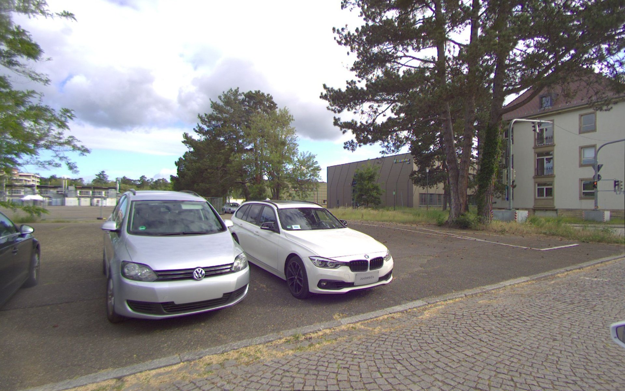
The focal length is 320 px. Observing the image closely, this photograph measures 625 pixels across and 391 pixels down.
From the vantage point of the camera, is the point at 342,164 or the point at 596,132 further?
the point at 342,164

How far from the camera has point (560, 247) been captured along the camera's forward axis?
10.3 metres

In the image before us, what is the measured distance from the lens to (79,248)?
790cm

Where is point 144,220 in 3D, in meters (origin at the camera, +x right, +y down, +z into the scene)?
(-2.94, 0.37, 5.51)

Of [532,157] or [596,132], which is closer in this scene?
[596,132]

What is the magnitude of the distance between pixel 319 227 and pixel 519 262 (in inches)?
218

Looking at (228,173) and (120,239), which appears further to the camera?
(228,173)

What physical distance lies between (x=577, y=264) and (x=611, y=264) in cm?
70

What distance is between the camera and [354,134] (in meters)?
17.9

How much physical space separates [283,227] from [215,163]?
134 feet

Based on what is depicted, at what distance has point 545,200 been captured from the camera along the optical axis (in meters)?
38.3

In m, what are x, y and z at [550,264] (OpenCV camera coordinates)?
(5.86, 1.58, 7.97)

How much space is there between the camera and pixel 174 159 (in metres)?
71.8

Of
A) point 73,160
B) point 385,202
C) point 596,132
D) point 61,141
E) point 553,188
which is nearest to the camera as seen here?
point 61,141

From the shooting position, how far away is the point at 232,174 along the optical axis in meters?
51.3

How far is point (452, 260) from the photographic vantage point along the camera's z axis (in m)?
7.90

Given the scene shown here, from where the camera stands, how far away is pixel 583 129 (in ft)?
115

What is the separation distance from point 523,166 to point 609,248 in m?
34.9

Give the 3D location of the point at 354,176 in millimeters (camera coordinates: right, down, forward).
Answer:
(5992, -3148, 48314)

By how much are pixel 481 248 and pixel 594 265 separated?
8.50 feet

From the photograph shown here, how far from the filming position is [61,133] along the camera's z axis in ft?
41.9

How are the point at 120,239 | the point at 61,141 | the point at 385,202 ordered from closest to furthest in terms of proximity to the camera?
the point at 120,239, the point at 61,141, the point at 385,202

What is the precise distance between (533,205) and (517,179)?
3680mm
